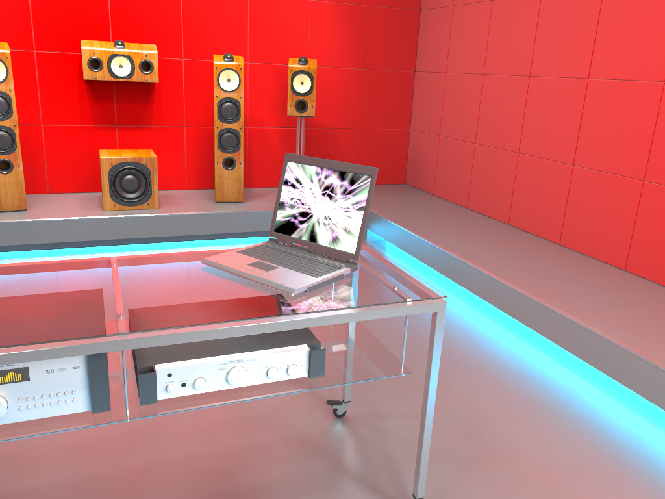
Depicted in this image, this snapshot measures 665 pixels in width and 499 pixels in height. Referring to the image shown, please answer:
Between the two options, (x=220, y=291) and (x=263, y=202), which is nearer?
(x=220, y=291)

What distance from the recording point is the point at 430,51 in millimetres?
4822

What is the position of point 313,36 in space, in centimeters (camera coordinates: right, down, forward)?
(-15, -172, 465)

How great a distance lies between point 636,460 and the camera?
1.97 m

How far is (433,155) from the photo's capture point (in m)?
4.89

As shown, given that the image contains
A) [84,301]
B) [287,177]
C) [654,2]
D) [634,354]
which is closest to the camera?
[84,301]

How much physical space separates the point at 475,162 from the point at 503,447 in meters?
2.76

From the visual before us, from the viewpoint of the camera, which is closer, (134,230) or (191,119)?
(134,230)

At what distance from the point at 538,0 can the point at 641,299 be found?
203 cm

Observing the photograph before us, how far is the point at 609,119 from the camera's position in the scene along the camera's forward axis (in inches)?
126

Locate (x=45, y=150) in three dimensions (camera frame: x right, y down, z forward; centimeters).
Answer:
(-208, -72, 417)

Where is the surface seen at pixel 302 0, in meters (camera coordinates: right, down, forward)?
(-0.23, -1.96, 4.54)

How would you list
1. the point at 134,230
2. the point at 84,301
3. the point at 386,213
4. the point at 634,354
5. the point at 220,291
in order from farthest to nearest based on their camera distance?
1. the point at 386,213
2. the point at 134,230
3. the point at 634,354
4. the point at 220,291
5. the point at 84,301

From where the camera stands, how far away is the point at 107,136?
4296 mm

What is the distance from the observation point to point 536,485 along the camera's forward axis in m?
1.82

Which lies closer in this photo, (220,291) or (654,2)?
(220,291)

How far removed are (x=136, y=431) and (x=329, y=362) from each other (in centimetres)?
87

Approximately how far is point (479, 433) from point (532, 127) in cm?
236

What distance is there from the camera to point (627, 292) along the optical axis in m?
2.85

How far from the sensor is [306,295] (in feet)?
4.65

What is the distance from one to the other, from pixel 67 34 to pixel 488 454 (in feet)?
12.6

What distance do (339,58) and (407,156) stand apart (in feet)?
3.59

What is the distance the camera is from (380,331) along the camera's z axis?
2.85 meters
